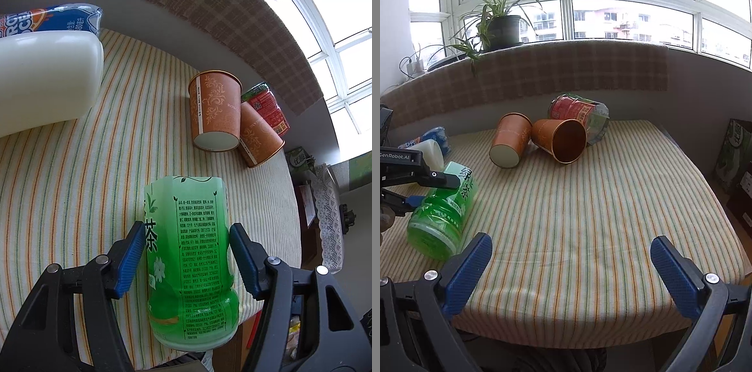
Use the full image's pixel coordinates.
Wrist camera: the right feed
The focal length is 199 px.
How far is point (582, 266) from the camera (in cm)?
18.9
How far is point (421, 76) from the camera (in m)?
0.402
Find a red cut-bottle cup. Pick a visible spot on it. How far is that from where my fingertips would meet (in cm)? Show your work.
Where the fingertips would meet: at (569, 232), depth ~ 12.9 cm
Red cut-bottle cup: at (577, 113), depth ~ 33.6 cm
Ahead = object depth - fingertip depth = 33.6 - 12.9 = 20.7 cm
Right of the fingertips ~ 1.5 cm
Down from the fingertips ~ -15.0 cm
Total distance = sqrt(ahead**2 + right**2 + down**2) = sqrt(20.7**2 + 1.5**2 + (-15.0)**2) = 25.6 cm
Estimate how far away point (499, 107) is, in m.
0.485
